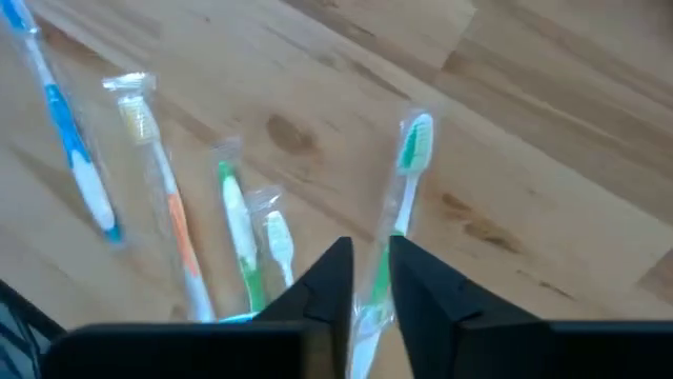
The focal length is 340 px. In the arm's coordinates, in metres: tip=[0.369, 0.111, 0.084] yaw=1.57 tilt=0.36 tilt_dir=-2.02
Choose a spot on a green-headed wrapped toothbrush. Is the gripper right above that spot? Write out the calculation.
Green-headed wrapped toothbrush: at (415, 150)
Going straight down, the gripper lands at: (413, 191)
Offset right in the picture ≈ 0.001 m
Offset up in the picture ≈ 0.023 m
Picture right, in the arm's axes = (cos(yaw), sin(yaw)) = (cos(1.57), sin(1.57)) = (0.001, 1.000)
Picture up, in the arm's axes = (-sin(yaw), cos(yaw)) = (-1.000, 0.001)
Move = offset right × picture right + offset up × picture up = 0.001 × (0.001, 1.000) + 0.023 × (-1.000, 0.001) = (-0.023, 0.001) m
Target = tip + move = (0.369, 0.111) + (-0.023, 0.001) = (0.346, 0.112) m
Length of the move = √((-0.023)² + 0.001²) = 0.023 m
Lined up (within 0.02 m)? 0.023 ≥ 0.02, so no
